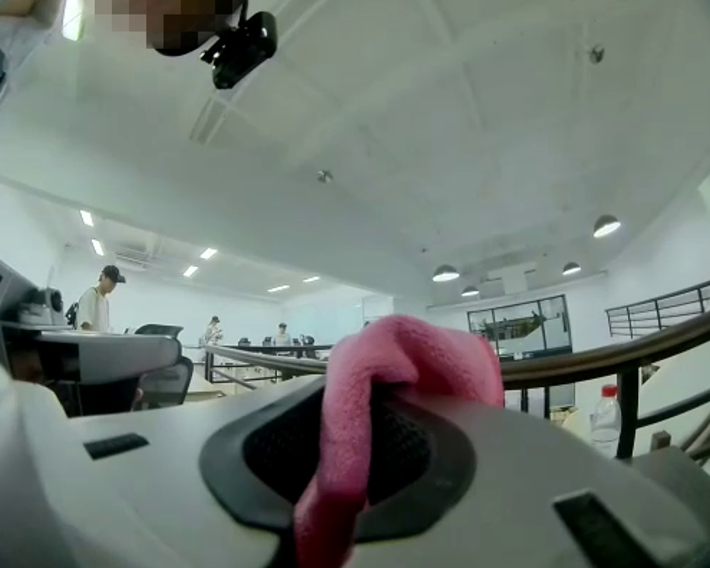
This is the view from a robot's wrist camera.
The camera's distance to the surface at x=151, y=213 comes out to 1.64 m.
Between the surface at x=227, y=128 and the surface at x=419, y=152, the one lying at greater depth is the surface at x=419, y=152.
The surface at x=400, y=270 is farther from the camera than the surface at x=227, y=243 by 3.13 m.
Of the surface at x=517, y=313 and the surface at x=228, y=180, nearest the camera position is the surface at x=228, y=180.
